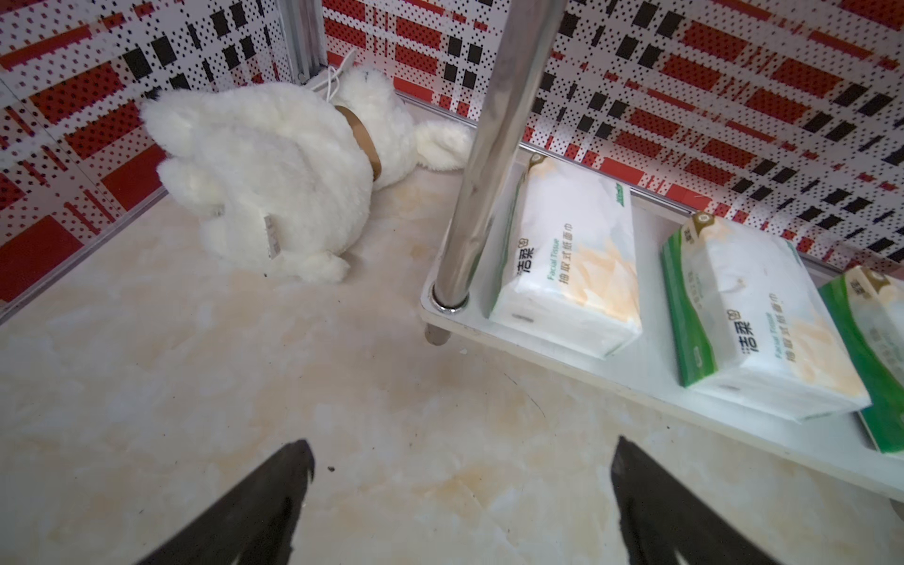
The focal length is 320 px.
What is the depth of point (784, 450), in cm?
23.3
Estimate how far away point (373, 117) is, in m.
0.30
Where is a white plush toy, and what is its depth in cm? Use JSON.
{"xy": [278, 163], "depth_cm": 21.7}
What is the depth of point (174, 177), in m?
0.26
